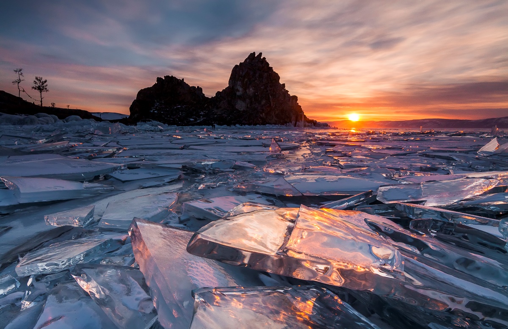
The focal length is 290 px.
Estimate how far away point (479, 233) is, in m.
1.562
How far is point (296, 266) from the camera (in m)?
1.093
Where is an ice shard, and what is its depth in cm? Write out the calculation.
Pixel: (301, 246)
Edges: (194, 234), (400, 260)
Apparent size = √((400 − 194)² + (260 − 234)²) = 208 px
Actual size ≈ 83.6 cm
Distance from the camera = focal length × actual size / apparent size = 290 × 83.6 / 208 = 116.6 cm
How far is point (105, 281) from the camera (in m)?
1.194
